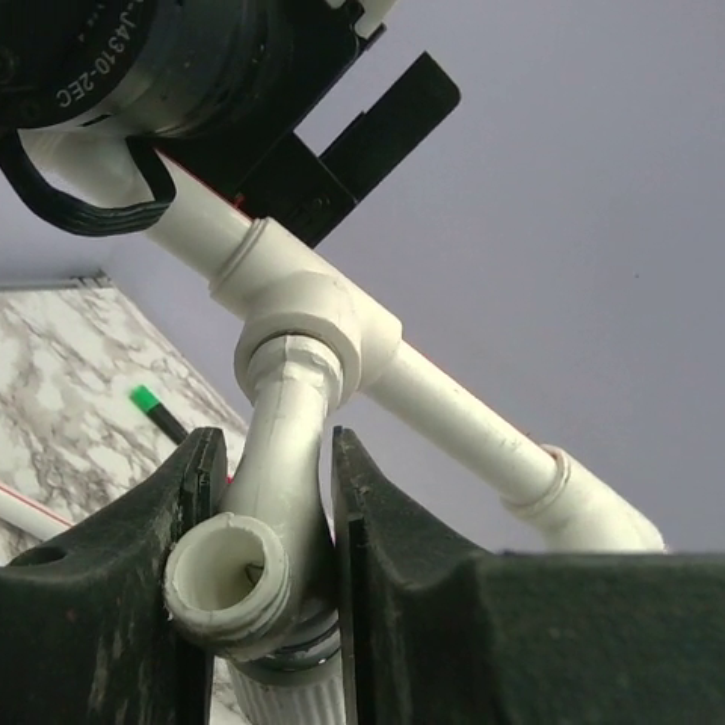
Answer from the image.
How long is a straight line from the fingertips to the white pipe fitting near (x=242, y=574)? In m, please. 0.056 m
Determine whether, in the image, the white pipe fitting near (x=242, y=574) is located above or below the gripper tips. below
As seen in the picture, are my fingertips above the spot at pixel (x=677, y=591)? yes
